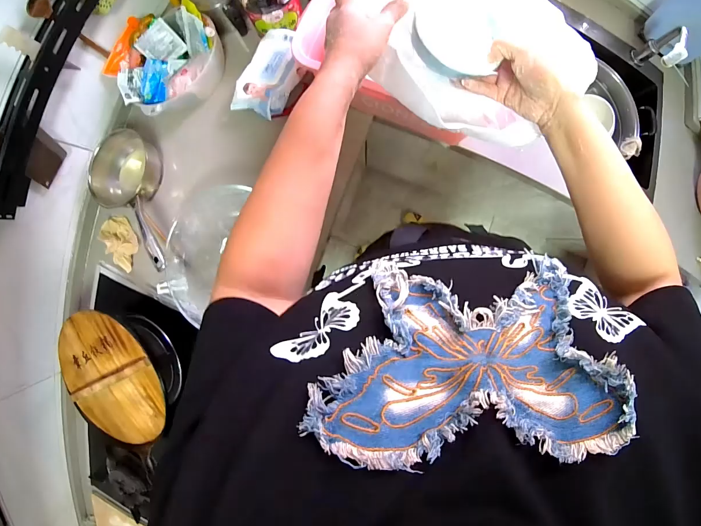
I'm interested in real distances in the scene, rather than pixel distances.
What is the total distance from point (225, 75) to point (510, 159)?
2.079ft

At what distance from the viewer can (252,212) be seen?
310mm

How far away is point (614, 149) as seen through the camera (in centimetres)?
27.2

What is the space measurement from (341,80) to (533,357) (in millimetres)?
272

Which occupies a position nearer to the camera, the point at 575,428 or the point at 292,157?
the point at 575,428

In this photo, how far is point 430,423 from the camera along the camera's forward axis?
0.16 meters

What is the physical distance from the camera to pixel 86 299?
28.90 inches

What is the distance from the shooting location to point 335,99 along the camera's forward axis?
0.973 feet

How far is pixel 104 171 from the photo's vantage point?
64.7cm

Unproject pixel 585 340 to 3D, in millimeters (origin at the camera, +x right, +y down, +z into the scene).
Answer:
(136, 46, 171)

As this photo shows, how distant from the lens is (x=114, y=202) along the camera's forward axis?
608 mm

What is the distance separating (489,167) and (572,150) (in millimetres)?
1206

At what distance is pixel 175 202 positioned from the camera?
0.67 metres

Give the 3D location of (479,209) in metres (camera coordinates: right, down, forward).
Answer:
(0.535, -0.223, 1.397)

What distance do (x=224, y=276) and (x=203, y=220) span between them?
1.215 feet

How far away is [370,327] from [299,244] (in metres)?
0.14

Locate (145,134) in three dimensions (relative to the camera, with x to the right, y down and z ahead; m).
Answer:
(-0.474, -0.295, 0.681)

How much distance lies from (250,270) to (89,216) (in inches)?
26.43

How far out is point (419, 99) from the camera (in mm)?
347
